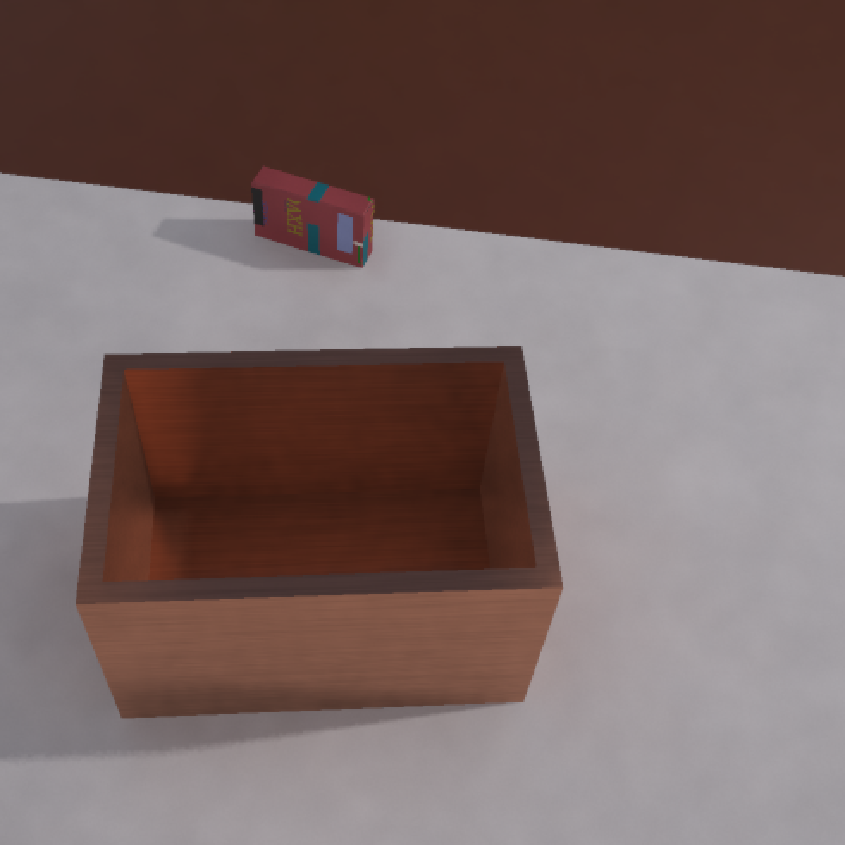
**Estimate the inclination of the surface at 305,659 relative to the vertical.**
0°

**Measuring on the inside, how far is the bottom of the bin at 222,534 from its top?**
8.2 centimetres

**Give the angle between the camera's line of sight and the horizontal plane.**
52°

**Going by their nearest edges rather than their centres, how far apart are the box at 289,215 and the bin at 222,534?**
13.1 centimetres

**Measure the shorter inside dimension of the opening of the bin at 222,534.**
8.6 centimetres

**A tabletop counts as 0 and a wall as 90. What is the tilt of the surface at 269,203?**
90°

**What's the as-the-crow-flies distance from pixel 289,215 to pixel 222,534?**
17.6 centimetres

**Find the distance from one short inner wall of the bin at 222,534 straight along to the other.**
13.6 centimetres

